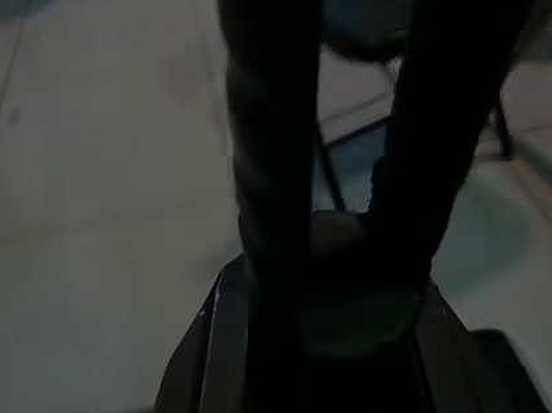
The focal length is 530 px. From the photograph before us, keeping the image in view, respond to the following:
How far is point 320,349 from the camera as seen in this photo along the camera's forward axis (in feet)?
0.227

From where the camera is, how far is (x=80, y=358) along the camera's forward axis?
87.0cm

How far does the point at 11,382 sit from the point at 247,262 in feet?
3.048

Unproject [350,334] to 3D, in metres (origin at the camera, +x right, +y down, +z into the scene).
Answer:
(0.009, 0.016, 0.069)

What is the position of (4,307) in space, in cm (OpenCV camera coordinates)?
(-47.6, 17.6, 94.1)

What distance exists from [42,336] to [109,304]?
4.59 inches

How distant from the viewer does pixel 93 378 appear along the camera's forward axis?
0.849m

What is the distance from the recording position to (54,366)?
86.6 cm

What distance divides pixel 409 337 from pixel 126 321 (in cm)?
88.9

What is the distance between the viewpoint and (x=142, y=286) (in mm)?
944

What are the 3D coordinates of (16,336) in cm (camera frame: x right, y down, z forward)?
(-43.6, 21.7, 90.4)

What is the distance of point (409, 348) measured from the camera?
7.3 cm

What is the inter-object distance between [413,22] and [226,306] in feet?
0.148

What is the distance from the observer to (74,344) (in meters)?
0.885

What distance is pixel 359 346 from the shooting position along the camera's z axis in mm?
69

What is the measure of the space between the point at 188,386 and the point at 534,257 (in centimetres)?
94.3

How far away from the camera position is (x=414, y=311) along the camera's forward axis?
73 millimetres
